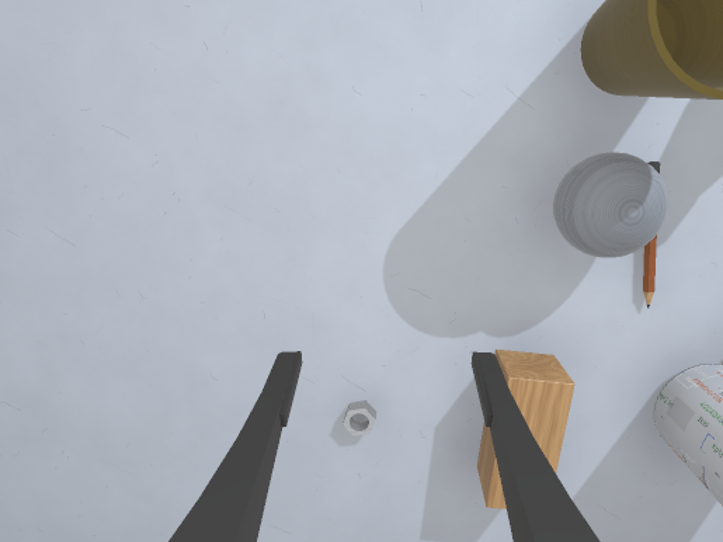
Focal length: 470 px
(1) distance camera the point at (254,183)
A. 83.6 centimetres
B. 29.1 centimetres
C. 49.3 centimetres
D. 17.1 centimetres
Solution: B
(2) Please report the distance between the lens and the block located at (539,409).
A. 53.6 centimetres
B. 26.9 centimetres
Solution: B
(3) What is the Euclidean distance between the cup located at (720,14) and the point at (73,245)?
A. 18.0 centimetres
B. 38.0 centimetres
C. 8.5 centimetres
D. 80.3 centimetres
Solution: B
(4) Kindly provide the distance between the nut located at (357,426) and the ball located at (609,205).
A. 32.4 centimetres
B. 20.9 centimetres
Solution: B
(5) By how much does the camera's distance to the nut located at (357,426) exceed its distance to the pencil located at (650,260)?
A. 4.7 centimetres
B. 2.5 centimetres
Solution: A
